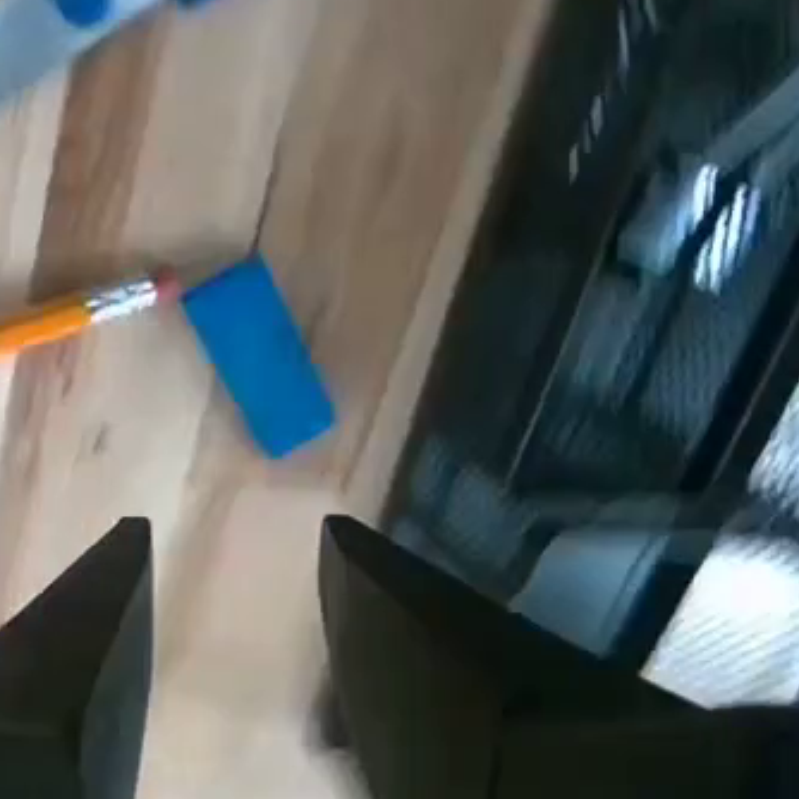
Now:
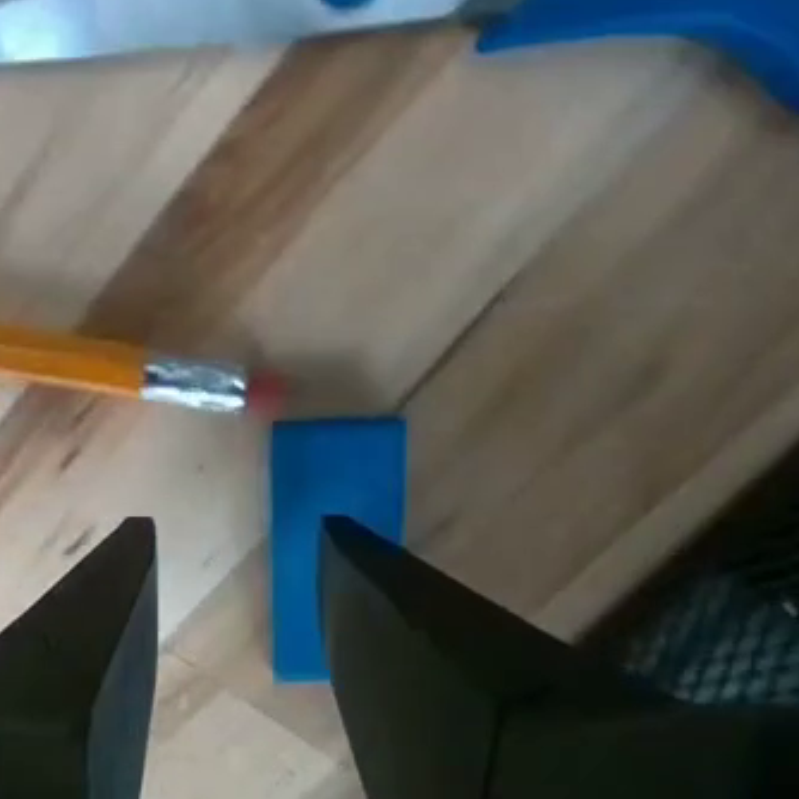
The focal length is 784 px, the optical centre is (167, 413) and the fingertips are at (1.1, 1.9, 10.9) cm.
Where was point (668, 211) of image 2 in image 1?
[353, 44]
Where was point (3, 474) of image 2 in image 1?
[30, 419]
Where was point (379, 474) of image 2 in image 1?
[263, 301]
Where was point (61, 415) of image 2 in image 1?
[48, 360]
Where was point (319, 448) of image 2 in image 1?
[217, 300]
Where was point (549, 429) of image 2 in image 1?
[353, 214]
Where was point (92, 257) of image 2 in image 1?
[15, 253]
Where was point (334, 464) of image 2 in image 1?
[232, 306]
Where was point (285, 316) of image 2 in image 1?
[154, 227]
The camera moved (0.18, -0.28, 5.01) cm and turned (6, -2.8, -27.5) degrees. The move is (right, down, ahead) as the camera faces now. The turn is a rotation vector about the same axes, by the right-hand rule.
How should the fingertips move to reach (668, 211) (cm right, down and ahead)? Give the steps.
Same point in image 1: (353, 44)
Lens distortion: small
With the camera's turn undone = (353, 44) rotated by (-6, 2.8, 27.5) degrees = (514, 263)
Disparity in x = 514 − 668 = -154 px
Pixels from centre = 514 − 167 = 347 px
Depth = (focal length × move right − pixels from centre × move ahead) ÷ disparity = (784 × 0.18 − 347 × 5.01) ÷ (-154) = (141.12 − 1738.47) ÷ (-154) = -1597.35 ÷ (-154) = 10.4 cm
Right of the camera = (x − centre x) × depth ÷ focal length = (668 − 167) × 10.4 ÷ 784 = 6.6 cm
Down from the camera = (y − centre y) × depth ÷ focal length = (211 − 413) × 10.4 ÷ 784 = -2.7 cm
From the fingertips = (right, down, depth) − fingertips = (6.6, -2.7, 10.4) − (1.1, 1.9, 10.9) = (5.5, -4.6, -0.5) cm
If I closed now, would that point be between the fingertips? no
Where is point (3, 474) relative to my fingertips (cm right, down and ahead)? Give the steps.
Same point in image 1: (30, 419)
Lens distortion: small
With the camera's turn undone = (30, 419) rotated by (-6, 2.8, 27.5) degrees = (61, 443)
Disparity in x = 61 − 3 = 58 px
Pixels from centre = 61 − 167 = -106 px
Depth = (focal length × move right − pixels from centre × move ahead) ÷ disparity = (784 × 0.18 − (-106) × 5.01) ÷ 58 = (141.12 − (-531.06)) ÷ 58 = 672.18 ÷ 58 = 11.6 cm
Right of the camera = (x − centre x) × depth ÷ focal length = (3 − 167) × 11.6 ÷ 784 = -2.4 cm
Down from the camera = (y − centre y) × depth ÷ focal length = (474 − 413) × 11.6 ÷ 784 = 0.9 cm
From the fingertips = (right, down, depth) − fingertips = (-2.4, 0.9, 11.6) − (1.1, 1.9, 10.9) = (-3.5, -1.0, 0.7) cm
If I closed now, would that point be between the fingertips? maybe
